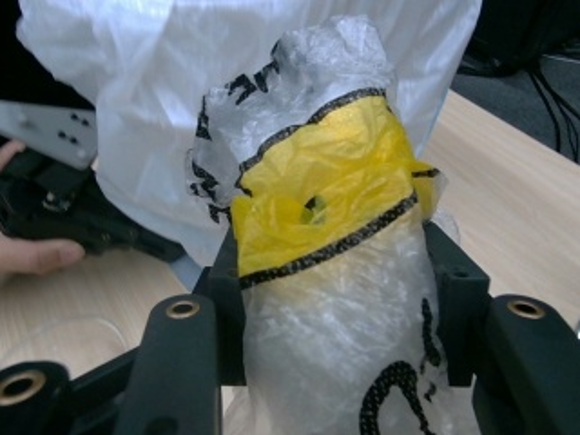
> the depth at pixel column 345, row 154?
8.0cm.
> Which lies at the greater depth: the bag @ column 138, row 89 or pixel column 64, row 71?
Pixel column 64, row 71.
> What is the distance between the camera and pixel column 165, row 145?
18.8cm.
